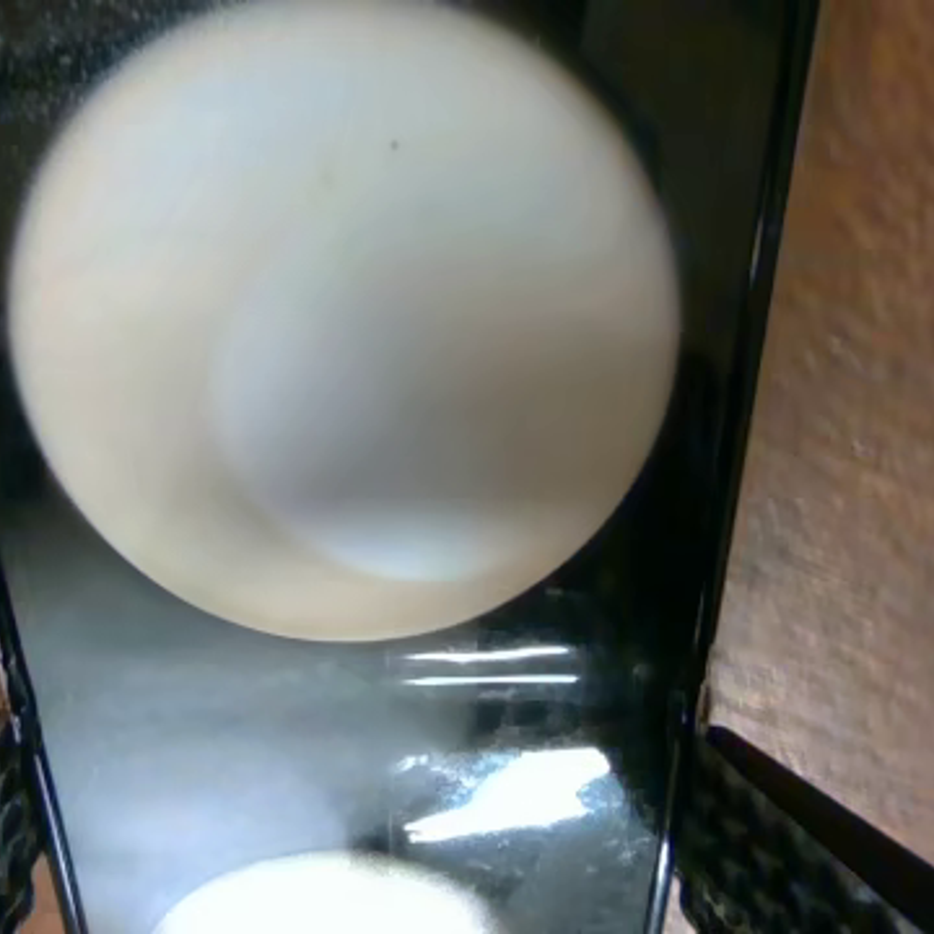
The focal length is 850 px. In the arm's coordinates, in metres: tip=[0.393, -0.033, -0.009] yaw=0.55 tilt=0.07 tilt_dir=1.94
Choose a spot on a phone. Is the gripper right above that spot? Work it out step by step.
Phone: at (237, 748)
Spot straight below the gripper: (367, 766)
Gap right in the picture ≈ -0.014 m
Gap up in the picture ≈ 0.006 m
Picture right, in the arm's axes = (cos(yaw), sin(yaw)) = (cos(0.55), sin(0.55)) = (0.853, 0.523)
Picture up, in the arm's axes = (-sin(yaw), cos(yaw)) = (-0.523, 0.853)
Move = gap right · picture right + gap up · picture up = -0.014 · (0.853, 0.523) + 0.006 · (-0.523, 0.853) = (-0.015, -0.002) m
Target = tip + move = (0.393, -0.033) + (-0.015, -0.002) = (0.378, -0.035) m
Distance to move = √((-0.015)² + (-0.002)²) = 0.015 m
Lined up (within 0.02 m)? 0.015 < 0.02, so yes
